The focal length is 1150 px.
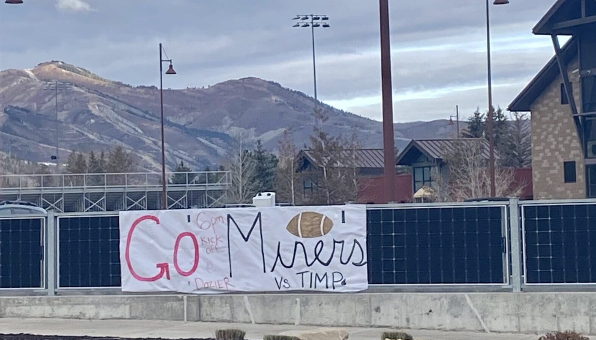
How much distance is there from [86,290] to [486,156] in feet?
189

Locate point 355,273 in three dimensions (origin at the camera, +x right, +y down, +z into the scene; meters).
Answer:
(0.86, 1.55, 17.26)

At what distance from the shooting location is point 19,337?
615 inches

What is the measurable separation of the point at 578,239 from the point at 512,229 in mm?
938

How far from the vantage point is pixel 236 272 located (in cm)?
1767

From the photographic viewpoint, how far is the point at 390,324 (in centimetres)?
1702

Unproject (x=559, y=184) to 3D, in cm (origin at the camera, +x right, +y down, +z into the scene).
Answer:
(1346, 73, 5937)

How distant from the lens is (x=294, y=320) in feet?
56.8

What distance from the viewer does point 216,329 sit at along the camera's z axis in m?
16.6

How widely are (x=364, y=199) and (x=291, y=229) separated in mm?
57684

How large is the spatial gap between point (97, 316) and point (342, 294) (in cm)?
395

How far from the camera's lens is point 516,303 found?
54.1 feet

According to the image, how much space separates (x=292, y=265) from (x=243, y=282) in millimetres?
810

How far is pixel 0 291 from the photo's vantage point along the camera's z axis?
1862 cm

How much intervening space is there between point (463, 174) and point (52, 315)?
49732 mm

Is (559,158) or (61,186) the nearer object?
(559,158)

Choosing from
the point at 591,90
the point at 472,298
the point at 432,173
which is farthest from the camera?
the point at 432,173

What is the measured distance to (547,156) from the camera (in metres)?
60.3

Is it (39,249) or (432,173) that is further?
(432,173)

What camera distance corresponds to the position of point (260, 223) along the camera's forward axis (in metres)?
17.7

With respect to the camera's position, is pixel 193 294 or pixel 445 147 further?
pixel 445 147

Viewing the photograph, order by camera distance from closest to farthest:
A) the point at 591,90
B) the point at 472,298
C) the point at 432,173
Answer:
1. the point at 472,298
2. the point at 591,90
3. the point at 432,173

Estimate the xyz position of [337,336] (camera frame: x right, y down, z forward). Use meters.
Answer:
(0.52, 2.20, 15.15)
